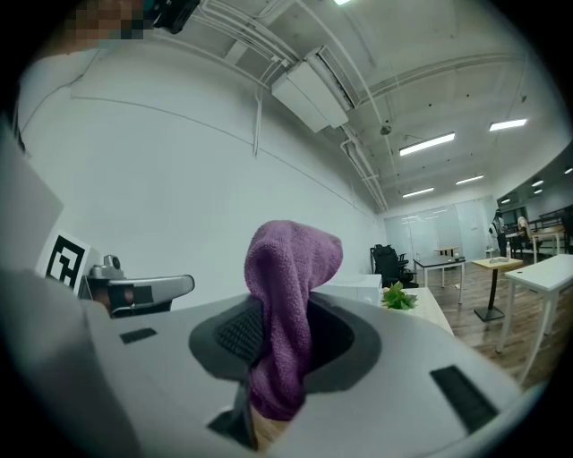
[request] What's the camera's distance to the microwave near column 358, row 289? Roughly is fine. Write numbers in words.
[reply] Fifty-six centimetres.
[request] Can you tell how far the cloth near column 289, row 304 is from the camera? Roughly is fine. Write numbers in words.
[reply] Seven centimetres.
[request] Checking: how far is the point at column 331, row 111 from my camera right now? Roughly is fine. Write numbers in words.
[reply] One hundred thirty-five centimetres.
